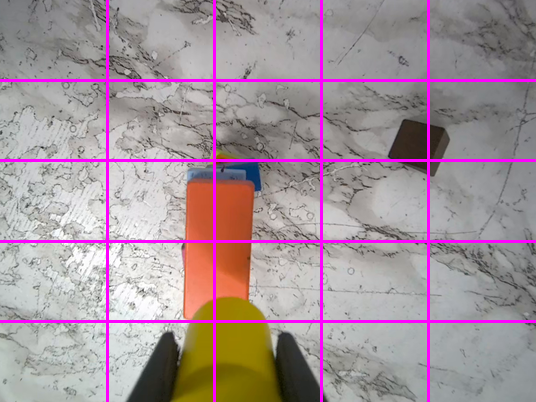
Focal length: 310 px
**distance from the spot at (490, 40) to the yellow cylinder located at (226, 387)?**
About 28.1 cm.

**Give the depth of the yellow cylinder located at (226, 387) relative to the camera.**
About 7.8 cm.

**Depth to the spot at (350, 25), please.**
About 22.6 cm.

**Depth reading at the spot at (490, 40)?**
About 24.0 cm.

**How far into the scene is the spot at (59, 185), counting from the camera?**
About 22.1 cm.

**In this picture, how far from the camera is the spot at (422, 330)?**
About 27.6 cm.

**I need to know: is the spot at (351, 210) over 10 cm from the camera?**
Yes.

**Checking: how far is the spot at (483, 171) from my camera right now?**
About 25.7 cm.

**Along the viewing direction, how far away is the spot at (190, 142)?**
About 22.7 cm.

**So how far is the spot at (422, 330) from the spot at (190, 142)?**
About 23.5 cm.

